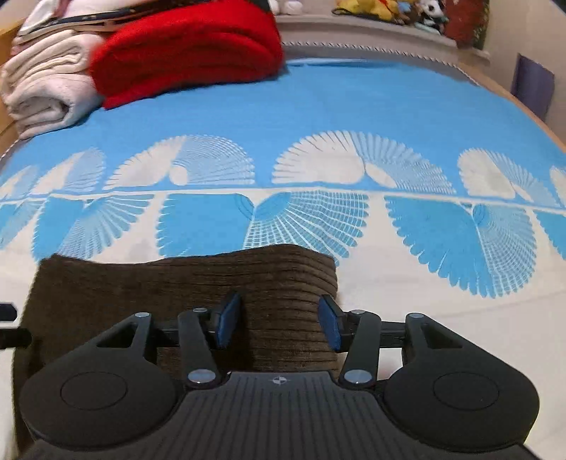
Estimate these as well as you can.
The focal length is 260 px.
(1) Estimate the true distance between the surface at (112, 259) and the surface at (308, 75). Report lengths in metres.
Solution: approximately 0.656 m
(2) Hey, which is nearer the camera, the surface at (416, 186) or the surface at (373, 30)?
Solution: the surface at (416, 186)
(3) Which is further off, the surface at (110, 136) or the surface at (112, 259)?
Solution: the surface at (110, 136)
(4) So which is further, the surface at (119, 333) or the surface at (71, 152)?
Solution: the surface at (71, 152)
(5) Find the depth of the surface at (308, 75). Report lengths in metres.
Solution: approximately 0.631 m
